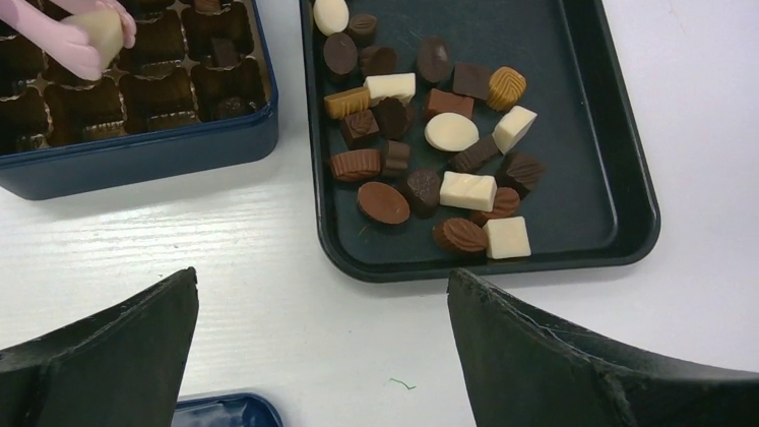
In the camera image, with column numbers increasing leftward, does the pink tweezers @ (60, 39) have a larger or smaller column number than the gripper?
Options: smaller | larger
larger
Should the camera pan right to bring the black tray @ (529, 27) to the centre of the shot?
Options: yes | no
yes
